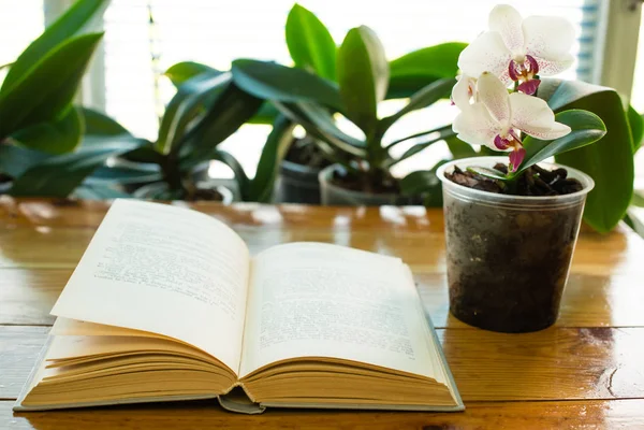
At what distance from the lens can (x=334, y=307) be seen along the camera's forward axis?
721 millimetres

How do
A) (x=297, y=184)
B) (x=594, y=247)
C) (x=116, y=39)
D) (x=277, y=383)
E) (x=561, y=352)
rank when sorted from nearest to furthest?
(x=277, y=383), (x=561, y=352), (x=594, y=247), (x=297, y=184), (x=116, y=39)

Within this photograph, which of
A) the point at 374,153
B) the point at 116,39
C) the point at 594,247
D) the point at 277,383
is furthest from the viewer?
the point at 116,39

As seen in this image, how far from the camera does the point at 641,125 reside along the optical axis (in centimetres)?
102

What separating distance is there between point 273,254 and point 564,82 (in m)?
0.40

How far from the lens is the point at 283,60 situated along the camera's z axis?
6.01ft

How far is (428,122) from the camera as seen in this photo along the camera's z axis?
2.09 m

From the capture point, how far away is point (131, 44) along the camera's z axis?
1.82m

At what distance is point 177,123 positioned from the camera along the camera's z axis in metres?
1.27

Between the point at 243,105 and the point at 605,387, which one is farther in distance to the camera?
the point at 243,105

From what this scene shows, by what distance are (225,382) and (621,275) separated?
593mm

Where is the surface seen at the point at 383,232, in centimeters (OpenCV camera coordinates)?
(10, 3, 107)

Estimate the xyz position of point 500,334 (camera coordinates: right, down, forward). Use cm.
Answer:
(20, 13, 77)

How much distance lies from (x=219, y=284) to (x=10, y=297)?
282 millimetres

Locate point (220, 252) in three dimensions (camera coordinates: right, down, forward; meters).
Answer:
(-0.12, 0.04, 0.79)

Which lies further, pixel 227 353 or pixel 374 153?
pixel 374 153

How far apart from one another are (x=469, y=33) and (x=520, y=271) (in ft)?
4.07

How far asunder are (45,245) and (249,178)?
0.51m

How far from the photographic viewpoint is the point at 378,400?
63 centimetres

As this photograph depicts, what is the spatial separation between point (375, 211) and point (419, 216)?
75 millimetres

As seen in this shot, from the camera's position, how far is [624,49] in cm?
179

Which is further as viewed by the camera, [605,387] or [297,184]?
[297,184]

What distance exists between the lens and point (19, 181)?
47.2 inches
